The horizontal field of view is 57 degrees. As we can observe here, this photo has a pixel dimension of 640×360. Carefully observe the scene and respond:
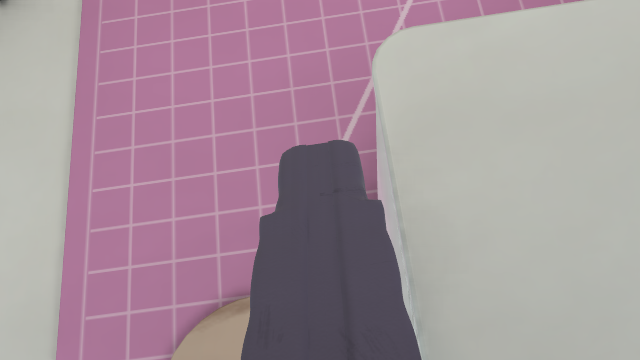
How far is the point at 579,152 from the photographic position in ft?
0.634

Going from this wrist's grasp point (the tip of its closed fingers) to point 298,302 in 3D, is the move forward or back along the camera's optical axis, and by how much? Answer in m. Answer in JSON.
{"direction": "back", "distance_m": 0.067}

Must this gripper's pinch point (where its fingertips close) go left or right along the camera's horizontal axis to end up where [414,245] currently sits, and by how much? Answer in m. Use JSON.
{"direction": "right", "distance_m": 0.029}

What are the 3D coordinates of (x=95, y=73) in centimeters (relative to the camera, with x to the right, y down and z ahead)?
(-14.8, -7.0, 38.6)

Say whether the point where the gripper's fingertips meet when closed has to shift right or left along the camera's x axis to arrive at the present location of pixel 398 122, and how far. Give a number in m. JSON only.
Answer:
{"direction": "right", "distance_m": 0.027}

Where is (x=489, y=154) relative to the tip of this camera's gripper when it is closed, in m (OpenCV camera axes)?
(0.056, -0.006, 0.028)

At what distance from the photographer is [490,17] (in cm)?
21.8

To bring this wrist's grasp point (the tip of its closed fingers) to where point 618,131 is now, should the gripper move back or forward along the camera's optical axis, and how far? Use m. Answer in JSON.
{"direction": "forward", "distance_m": 0.027}

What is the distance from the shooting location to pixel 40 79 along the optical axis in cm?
39.2

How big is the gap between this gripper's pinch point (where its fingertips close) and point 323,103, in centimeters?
19.6

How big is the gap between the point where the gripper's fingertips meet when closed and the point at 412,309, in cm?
6.2

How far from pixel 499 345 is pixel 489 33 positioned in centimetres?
11.2

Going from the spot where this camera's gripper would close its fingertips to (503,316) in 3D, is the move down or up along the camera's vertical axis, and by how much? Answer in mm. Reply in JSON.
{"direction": "down", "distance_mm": 44}

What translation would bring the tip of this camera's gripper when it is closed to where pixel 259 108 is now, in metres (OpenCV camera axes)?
(-0.038, -0.041, 0.195)

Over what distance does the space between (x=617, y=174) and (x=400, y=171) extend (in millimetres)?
69

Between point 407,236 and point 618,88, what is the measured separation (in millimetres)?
90

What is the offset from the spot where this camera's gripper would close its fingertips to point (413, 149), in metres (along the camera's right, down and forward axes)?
(0.031, -0.007, 0.031)

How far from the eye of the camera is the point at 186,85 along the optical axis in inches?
14.77

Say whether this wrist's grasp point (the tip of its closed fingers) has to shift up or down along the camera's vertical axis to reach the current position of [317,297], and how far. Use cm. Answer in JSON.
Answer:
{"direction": "down", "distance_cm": 2.3}

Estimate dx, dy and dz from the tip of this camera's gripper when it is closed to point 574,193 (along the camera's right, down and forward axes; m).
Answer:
(0.081, 0.007, 0.020)
